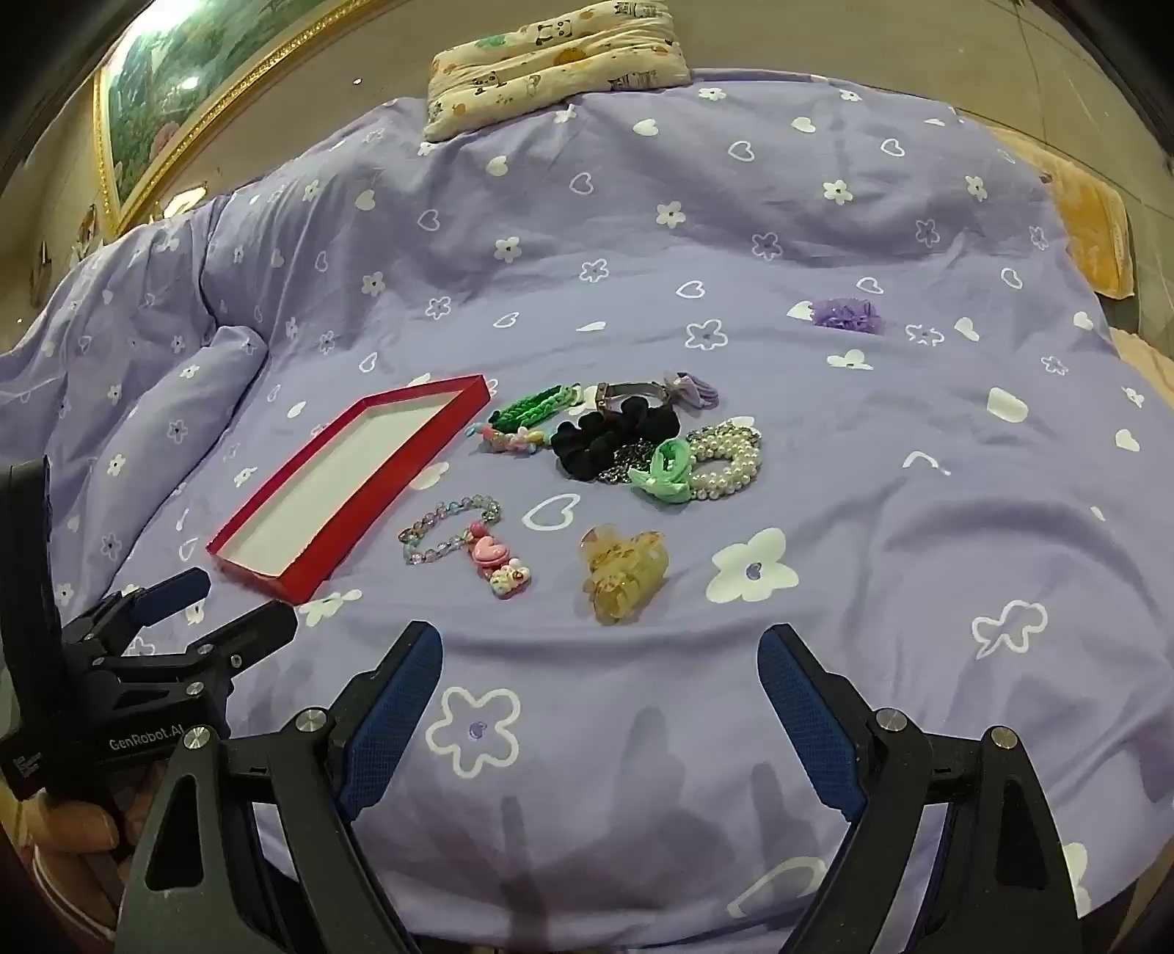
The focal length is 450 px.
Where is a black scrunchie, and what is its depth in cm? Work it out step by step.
Position in the image: (585, 448)
Edges: (560, 460), (665, 404)
Size in pixels = √((665 − 560)² + (460 − 404)²) = 119 px
Actual size ≈ 8.0 cm
Depth = focal length × actual size ÷ size in pixels = 450 × 8.0 ÷ 119 = 30.3 cm
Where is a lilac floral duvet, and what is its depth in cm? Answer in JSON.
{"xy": [955, 518], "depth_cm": 18.4}
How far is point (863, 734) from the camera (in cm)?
6.5
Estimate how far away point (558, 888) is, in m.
0.119
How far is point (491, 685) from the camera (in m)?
0.180
